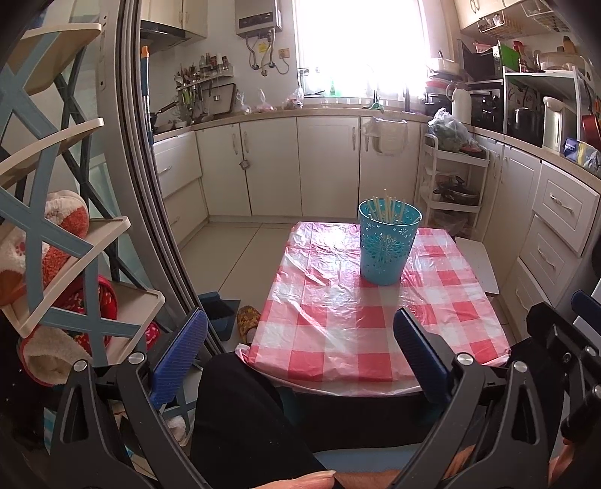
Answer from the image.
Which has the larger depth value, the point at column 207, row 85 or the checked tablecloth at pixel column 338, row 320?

point at column 207, row 85

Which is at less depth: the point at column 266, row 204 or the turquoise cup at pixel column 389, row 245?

turquoise cup at pixel column 389, row 245

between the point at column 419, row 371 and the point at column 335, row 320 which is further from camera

point at column 335, row 320

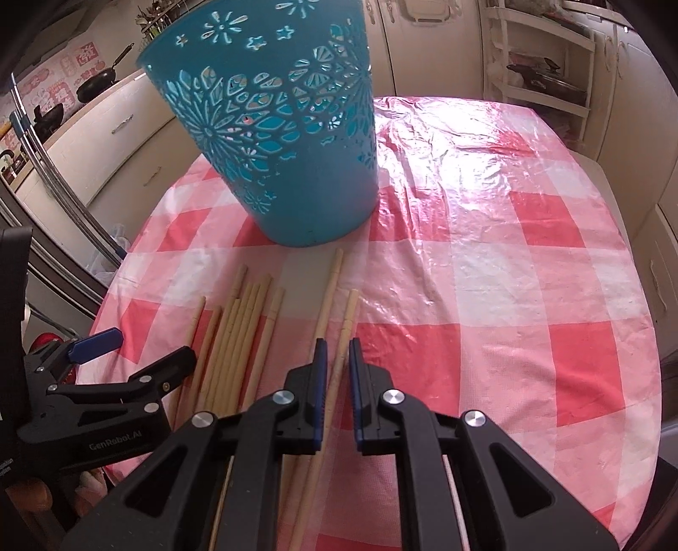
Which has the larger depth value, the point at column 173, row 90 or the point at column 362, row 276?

point at column 362, row 276

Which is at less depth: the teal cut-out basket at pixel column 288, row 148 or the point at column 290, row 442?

point at column 290, row 442

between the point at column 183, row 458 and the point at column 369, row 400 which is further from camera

point at column 369, row 400

